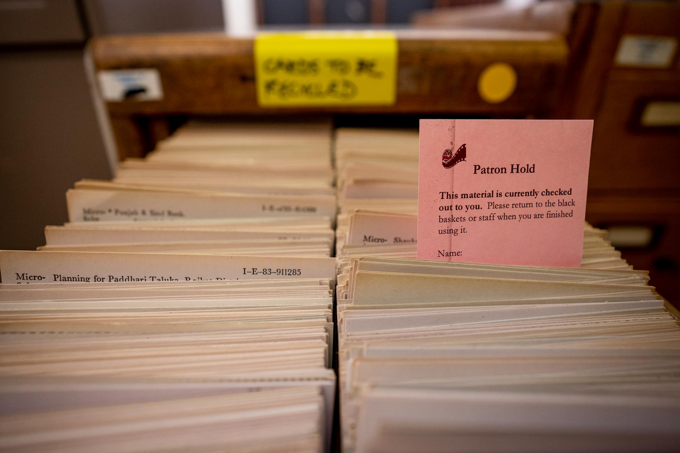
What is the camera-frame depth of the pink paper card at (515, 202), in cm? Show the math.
Opposite edges: (418, 193), (587, 193)
True span across the line of sight ~ 6.7 cm
Apparent span = 587 - 418 = 169 px
Focal length ~ 660 px
Depth = focal length * true span / apparent span = 660 * 6.7 / 169 = 26.2 cm
